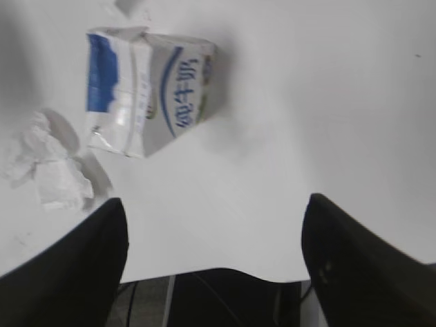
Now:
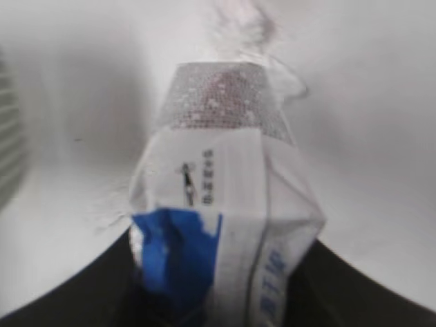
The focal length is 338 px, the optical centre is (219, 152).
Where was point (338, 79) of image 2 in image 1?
out of view
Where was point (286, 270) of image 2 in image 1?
on the gripper
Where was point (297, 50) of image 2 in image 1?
out of view
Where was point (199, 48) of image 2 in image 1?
out of view
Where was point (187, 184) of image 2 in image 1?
moved
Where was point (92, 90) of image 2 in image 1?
out of view
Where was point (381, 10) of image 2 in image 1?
out of view
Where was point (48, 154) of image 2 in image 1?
out of view
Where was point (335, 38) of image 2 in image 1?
out of view
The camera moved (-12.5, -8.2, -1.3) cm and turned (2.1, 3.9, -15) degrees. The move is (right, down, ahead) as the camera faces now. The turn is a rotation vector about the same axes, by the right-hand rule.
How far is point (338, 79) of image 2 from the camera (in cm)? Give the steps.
Same point in image 1: out of view, so can't triangulate
Depth by eye ≈ 28.7 cm
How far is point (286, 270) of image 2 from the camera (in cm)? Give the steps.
Same point in image 1: it moves with the camera, so can't triangulate
Depth by eye ≈ 8.1 cm
